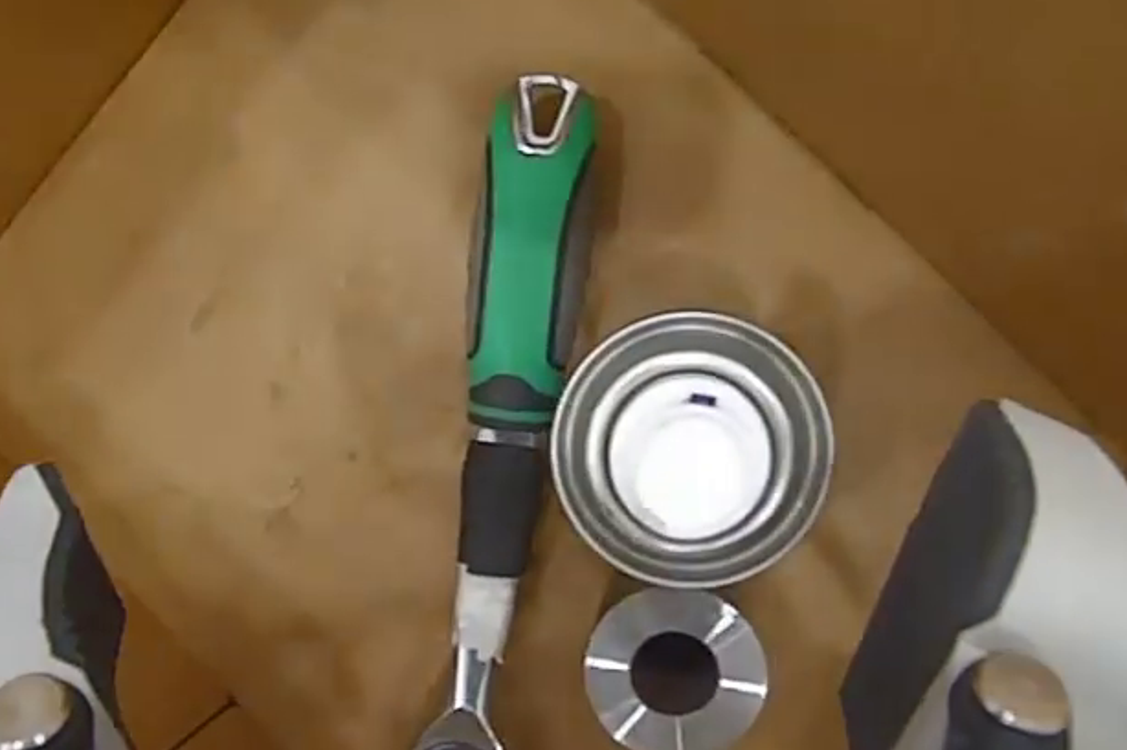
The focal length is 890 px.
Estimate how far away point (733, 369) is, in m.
0.196
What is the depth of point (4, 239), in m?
0.269
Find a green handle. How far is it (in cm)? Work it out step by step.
Position in the image: (533, 237)
Edges: (515, 428), (547, 75)
Apparent size = sqrt((547 - 515)**2 + (428 - 75)**2) = 354 px
Real size ~ 8.8 cm
Distance = focal length * real size / apparent size = 890 * 8.8 / 354 = 22.1 cm
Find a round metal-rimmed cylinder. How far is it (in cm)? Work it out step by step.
Position in the image: (694, 446)
Edges: (552, 435), (832, 463)
Apparent size = sqrt((832 - 552)**2 + (463 - 435)**2) = 281 px
Real size ~ 6.2 cm
Distance = focal length * real size / apparent size = 890 * 6.2 / 281 = 19.6 cm
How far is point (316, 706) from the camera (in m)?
0.260
